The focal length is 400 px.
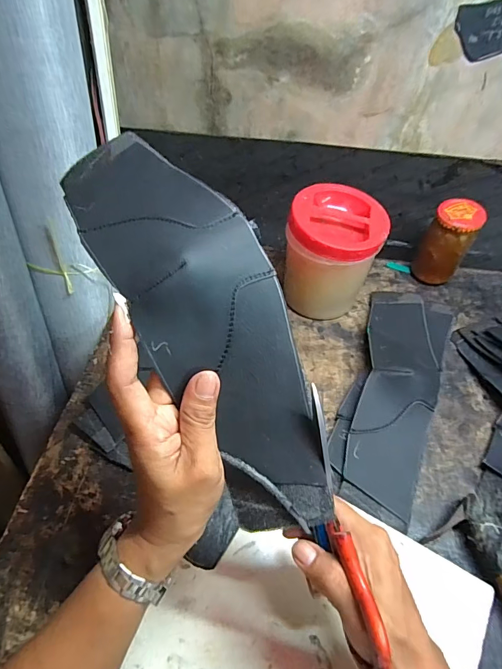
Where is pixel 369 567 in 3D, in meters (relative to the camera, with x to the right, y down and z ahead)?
(0.076, 0.151, 0.255)

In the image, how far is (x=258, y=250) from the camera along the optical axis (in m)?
0.228

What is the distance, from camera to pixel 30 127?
416mm

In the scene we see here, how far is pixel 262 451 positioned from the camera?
0.246 meters

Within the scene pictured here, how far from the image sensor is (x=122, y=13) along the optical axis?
53.1 cm

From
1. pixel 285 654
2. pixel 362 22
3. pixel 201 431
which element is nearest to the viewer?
pixel 201 431

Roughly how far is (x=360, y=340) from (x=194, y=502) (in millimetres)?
407

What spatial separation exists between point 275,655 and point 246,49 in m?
0.675

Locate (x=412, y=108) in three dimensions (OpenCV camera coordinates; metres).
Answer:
(0.207, -0.292, 0.566)

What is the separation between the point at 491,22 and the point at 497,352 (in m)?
0.370

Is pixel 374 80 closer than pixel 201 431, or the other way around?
pixel 201 431

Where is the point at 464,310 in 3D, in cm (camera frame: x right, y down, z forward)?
(30.7, -3.1, 61.7)

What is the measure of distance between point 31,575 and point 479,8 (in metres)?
0.759

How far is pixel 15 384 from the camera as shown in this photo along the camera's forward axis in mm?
549

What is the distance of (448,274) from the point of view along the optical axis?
0.635m

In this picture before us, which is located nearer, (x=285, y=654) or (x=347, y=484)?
(x=285, y=654)

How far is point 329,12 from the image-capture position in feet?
1.653

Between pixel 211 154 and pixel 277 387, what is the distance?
514 millimetres

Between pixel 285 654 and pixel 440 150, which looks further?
pixel 440 150

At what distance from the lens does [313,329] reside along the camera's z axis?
0.583 meters

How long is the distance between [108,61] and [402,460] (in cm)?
59.3

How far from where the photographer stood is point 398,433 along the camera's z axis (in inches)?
18.33

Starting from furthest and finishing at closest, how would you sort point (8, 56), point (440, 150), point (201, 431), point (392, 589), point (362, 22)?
point (440, 150) > point (362, 22) > point (8, 56) > point (392, 589) > point (201, 431)
